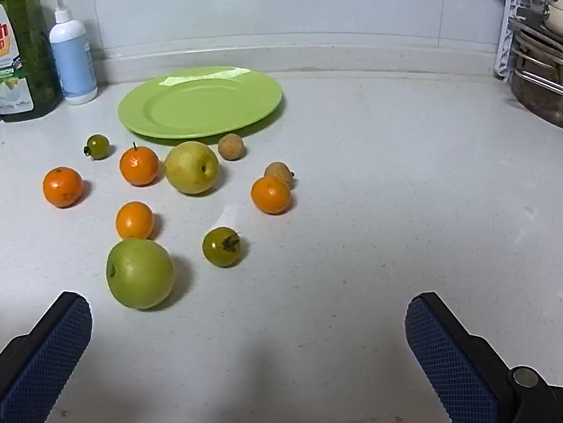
Prompt: In a 1x2 grid whose cells are indexed by decreasing x, which cell contains the yellow pear, column 1 or column 0?
1: column 0
2: column 1
Response: 2

Prompt: Starting at the middle of the photo, does the path to the yellow pear head away from or towards the left border?
1: towards
2: away from
Response: 1

Prompt: If someone looks at a mirrored copy of this photo, which side, left or right, should they search for the green apple?
1: left
2: right
Response: 2

